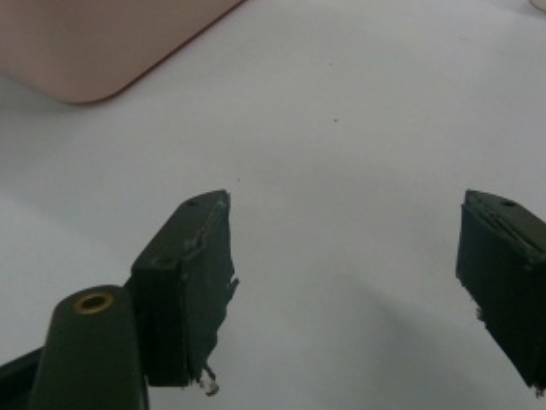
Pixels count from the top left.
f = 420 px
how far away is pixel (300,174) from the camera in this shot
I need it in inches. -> 6.3 inches
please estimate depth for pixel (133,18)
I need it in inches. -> 6.8 inches
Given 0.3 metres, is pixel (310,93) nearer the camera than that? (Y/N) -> Y
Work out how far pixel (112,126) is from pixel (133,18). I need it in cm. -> 4.5 centimetres
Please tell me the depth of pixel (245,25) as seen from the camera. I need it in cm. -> 22.3 centimetres
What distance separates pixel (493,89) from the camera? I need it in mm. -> 186 millimetres
